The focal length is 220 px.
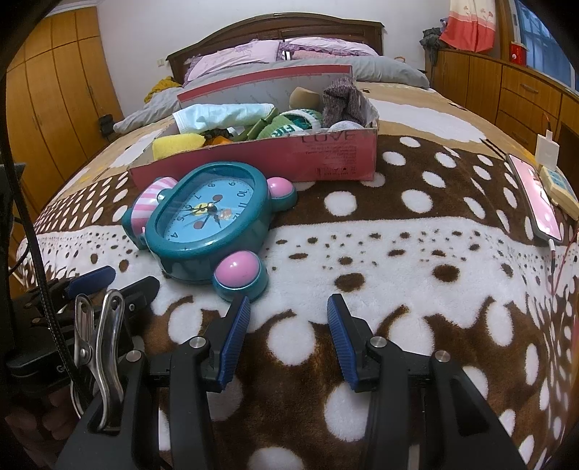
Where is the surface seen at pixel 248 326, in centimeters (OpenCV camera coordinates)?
(-2.3, 4.6, 11.6)

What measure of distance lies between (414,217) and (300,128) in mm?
140

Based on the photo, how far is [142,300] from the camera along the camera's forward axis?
122 mm

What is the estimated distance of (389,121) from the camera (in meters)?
0.284

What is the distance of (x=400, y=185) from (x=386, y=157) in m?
0.051

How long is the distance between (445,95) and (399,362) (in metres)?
2.153

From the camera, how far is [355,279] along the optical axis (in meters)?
0.127

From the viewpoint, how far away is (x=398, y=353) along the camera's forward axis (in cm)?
6.8

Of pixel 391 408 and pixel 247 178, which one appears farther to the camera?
pixel 247 178

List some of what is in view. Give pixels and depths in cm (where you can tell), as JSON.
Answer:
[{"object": "spotted blanket", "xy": [398, 238], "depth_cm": 14.0}, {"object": "pale blue cloth", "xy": [224, 114], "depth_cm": 22.2}, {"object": "yellow sponge", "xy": [177, 142], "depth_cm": 19.8}, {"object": "pink cardboard box", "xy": [326, 159], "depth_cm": 17.8}, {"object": "pink phone", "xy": [536, 197]}]

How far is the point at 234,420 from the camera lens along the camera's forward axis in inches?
3.09

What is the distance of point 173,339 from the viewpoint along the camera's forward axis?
113mm

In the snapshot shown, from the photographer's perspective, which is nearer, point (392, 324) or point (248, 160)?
point (392, 324)

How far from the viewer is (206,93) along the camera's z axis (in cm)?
27.2

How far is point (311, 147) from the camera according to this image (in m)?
0.170

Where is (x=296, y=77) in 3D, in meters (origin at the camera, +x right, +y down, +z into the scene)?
(0.010, -0.229, 0.247)

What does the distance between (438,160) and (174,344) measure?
0.968ft

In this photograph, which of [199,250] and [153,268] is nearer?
[199,250]
